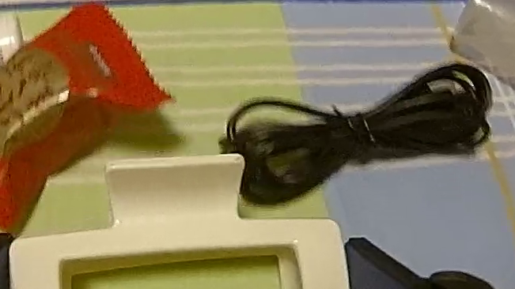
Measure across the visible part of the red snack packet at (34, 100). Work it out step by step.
Physical span ≈ 3.7 cm
Opposite edges: (6, 64), (79, 155)
Span in the image = √((79 - 6)² + (155 - 64)²) = 117 px
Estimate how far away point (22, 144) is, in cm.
16.5
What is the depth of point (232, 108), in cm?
20.2
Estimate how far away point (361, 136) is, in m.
0.184
